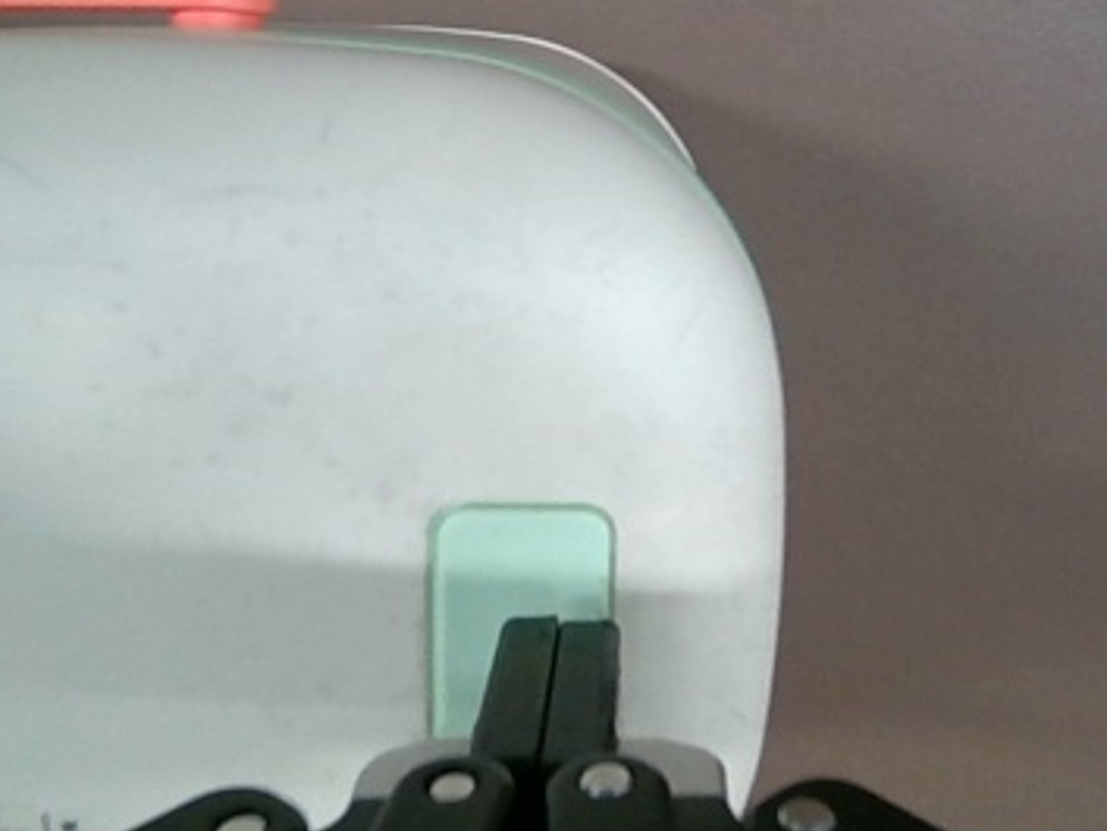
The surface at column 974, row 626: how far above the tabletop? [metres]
Its height is 0.000 meters.

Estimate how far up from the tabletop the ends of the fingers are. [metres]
I'd estimate 0.192 meters.

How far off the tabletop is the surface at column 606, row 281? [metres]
Its height is 0.175 meters.

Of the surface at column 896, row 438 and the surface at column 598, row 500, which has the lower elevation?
The surface at column 896, row 438 is lower.

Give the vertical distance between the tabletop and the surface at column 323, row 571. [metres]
It's 0.181 meters up.

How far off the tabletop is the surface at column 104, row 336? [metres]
It's 0.180 meters up.

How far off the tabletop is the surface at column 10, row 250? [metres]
It's 0.179 meters up.

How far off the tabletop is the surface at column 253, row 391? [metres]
It's 0.180 meters up.

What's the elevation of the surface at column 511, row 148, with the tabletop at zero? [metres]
Its height is 0.169 meters.

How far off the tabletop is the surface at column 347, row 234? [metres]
Its height is 0.177 meters.

